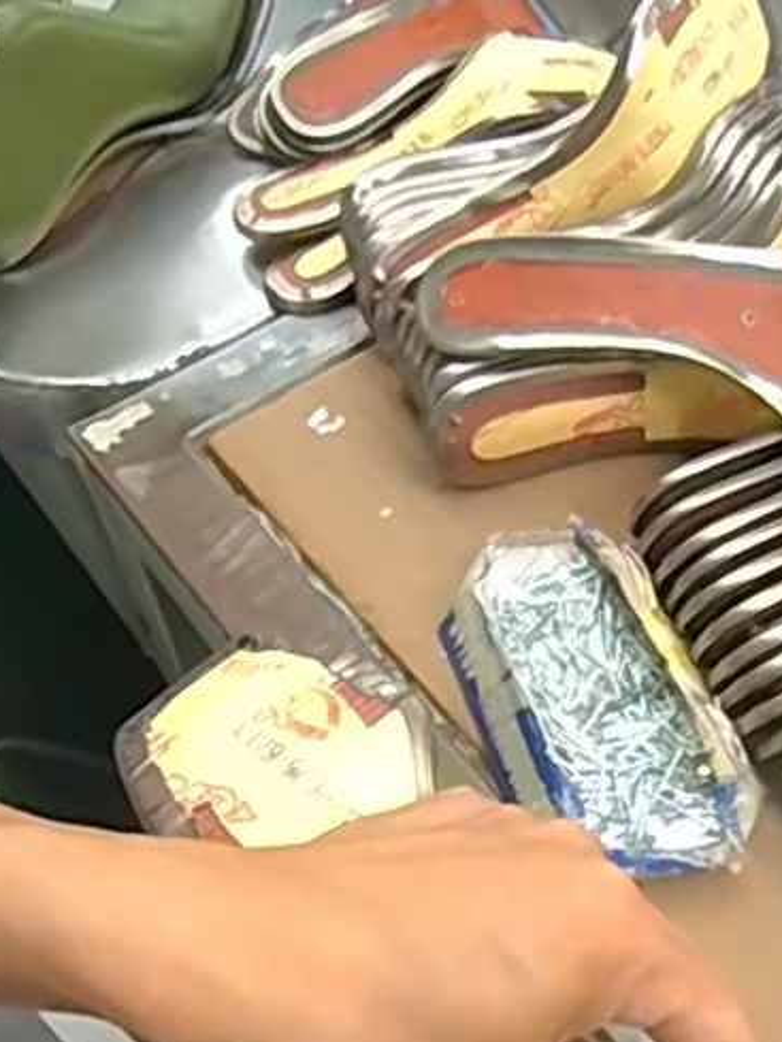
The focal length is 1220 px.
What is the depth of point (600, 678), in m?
0.407
